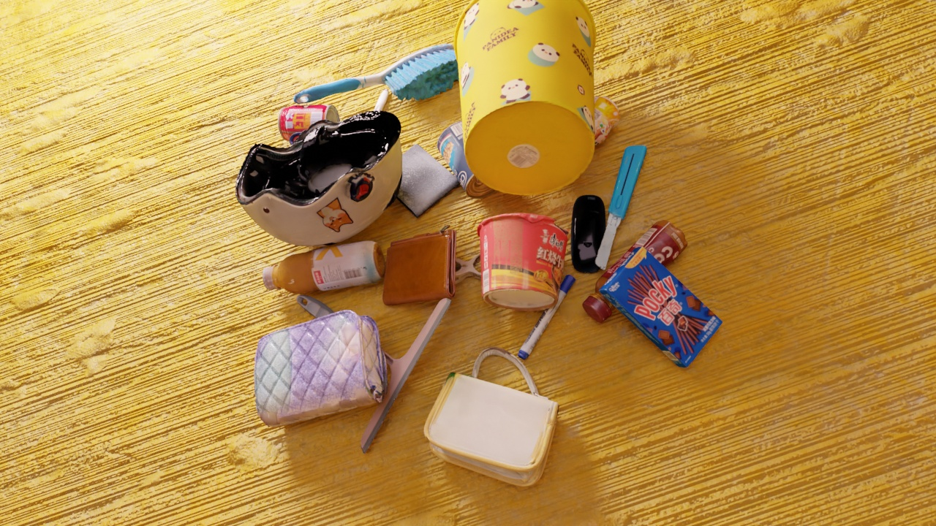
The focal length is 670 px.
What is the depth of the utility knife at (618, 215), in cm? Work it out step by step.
Edge pixels: (637, 145), (601, 269)
Actual size parallel to the image plane: about 19.9 cm
Size in the image = sqrt((637 - 601)^2 + (269 - 145)^2) = 129 px
Depth = focal length * actual size / size in the image = 670 * 19.9 / 129 = 103.4 cm
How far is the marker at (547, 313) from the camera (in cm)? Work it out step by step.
Edge pixels: (572, 276), (520, 358)
Actual size parallel to the image plane: about 14.4 cm
Size in the image = sqrt((572 - 520)^2 + (358 - 276)^2) = 97 px
Depth = focal length * actual size / size in the image = 670 * 14.4 / 97 = 99.5 cm
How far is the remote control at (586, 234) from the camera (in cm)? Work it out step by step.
Edge pixels: (591, 194), (583, 272)
Actual size parallel to the image plane: about 12.1 cm
Size in the image = sqrt((591 - 583)^2 + (272 - 194)^2) = 78 px
Depth = focal length * actual size / size in the image = 670 * 12.1 / 78 = 103.9 cm
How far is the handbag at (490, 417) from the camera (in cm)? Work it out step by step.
Edge pixels: (437, 397), (552, 438)
Actual size parallel to the image plane: about 16.8 cm
Size in the image = sqrt((552 - 437)^2 + (438 - 397)^2) = 122 px
Depth = focal length * actual size / size in the image = 670 * 16.8 / 122 = 92.3 cm
